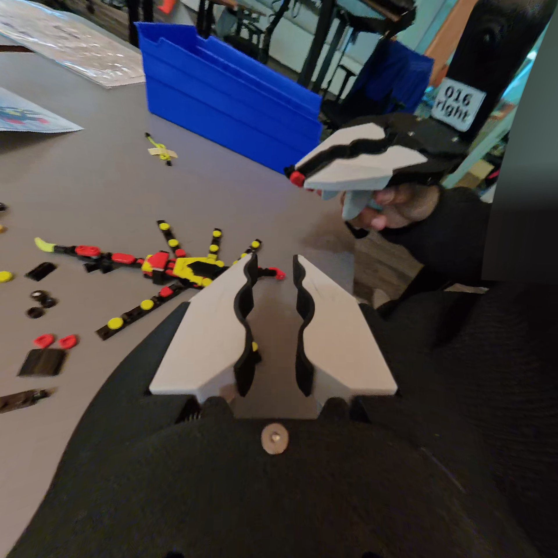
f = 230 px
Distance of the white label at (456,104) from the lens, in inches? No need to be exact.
8 in or so.
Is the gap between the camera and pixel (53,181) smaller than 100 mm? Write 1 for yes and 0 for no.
0
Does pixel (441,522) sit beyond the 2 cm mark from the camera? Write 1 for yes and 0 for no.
1
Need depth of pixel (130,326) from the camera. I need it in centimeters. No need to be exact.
Close to 18 cm.
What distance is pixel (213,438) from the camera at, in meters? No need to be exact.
I'd say 0.05 m.
